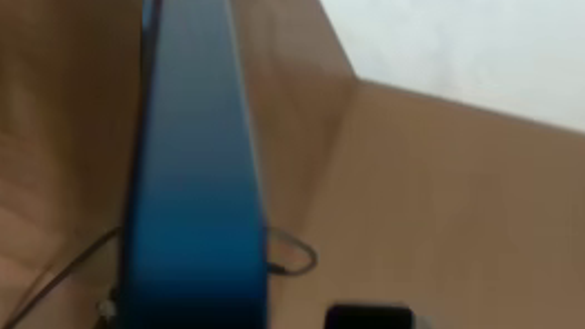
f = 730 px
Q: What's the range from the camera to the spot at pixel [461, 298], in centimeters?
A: 95.7
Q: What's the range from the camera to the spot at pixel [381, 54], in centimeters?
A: 92.2
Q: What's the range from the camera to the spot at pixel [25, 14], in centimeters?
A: 35.2
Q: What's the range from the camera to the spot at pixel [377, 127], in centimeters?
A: 102.9
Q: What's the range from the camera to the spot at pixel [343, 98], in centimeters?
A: 101.9
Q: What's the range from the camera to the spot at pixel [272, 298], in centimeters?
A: 102.1
